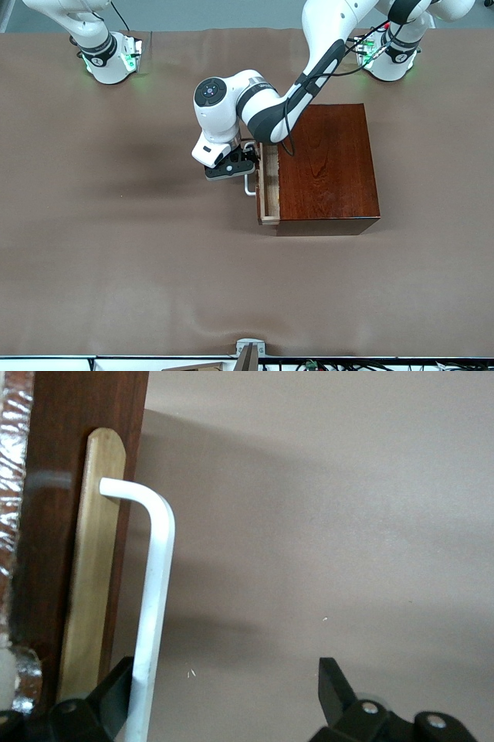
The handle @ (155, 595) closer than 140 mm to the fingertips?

yes

